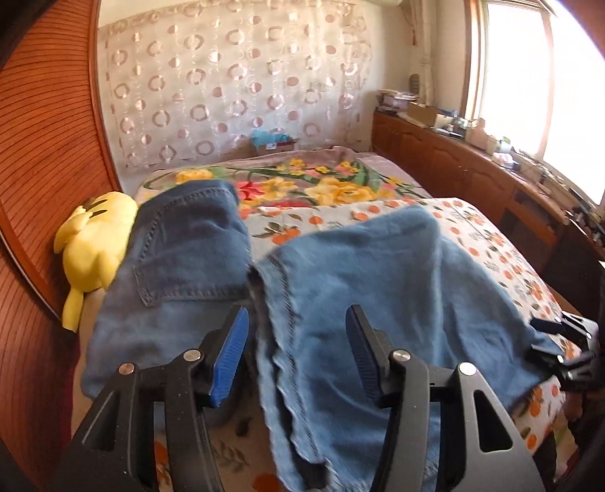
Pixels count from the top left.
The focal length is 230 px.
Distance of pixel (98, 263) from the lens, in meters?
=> 0.407 m
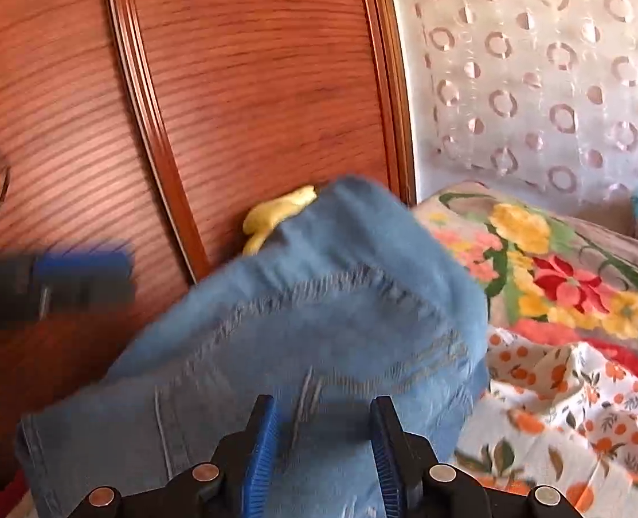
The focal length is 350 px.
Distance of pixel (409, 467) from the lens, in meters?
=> 0.069 m
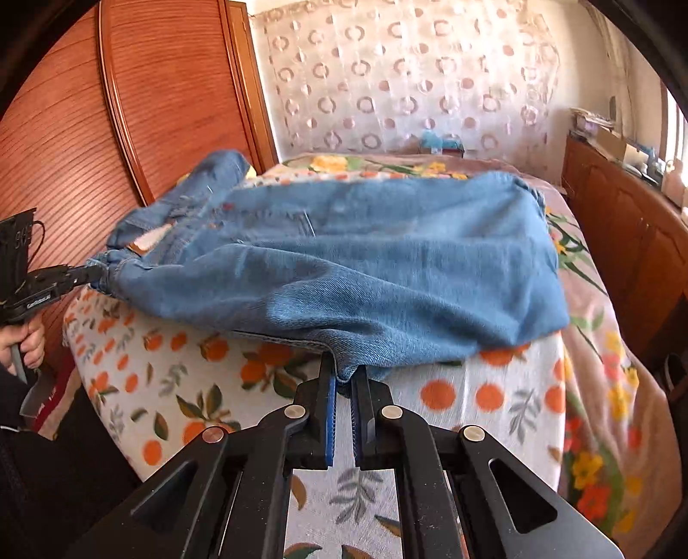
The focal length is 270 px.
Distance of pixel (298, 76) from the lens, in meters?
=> 1.576 m
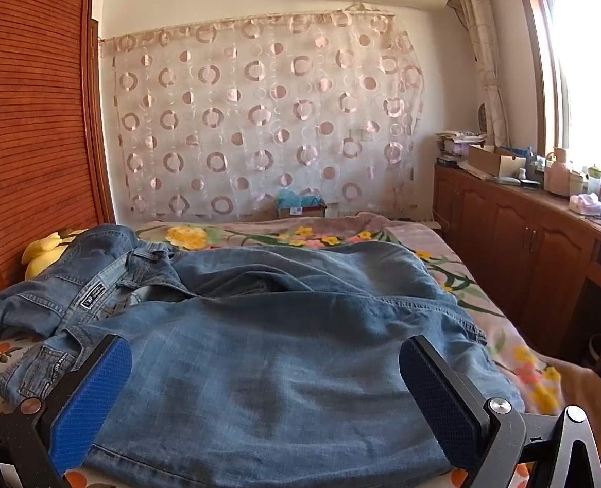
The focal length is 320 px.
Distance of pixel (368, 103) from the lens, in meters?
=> 1.960 m
